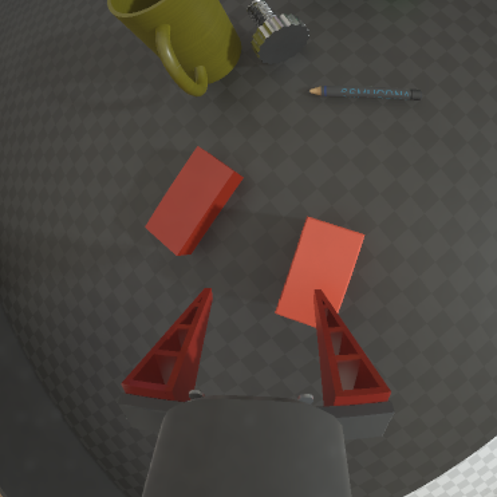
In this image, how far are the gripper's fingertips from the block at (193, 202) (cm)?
around 10.3 cm

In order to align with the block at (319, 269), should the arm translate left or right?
right

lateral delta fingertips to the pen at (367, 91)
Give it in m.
0.080 m right

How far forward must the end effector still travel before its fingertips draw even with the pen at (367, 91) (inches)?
around 4.6 in

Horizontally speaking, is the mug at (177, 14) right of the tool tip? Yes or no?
no

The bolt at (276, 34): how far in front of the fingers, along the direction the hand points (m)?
around 0.116 m

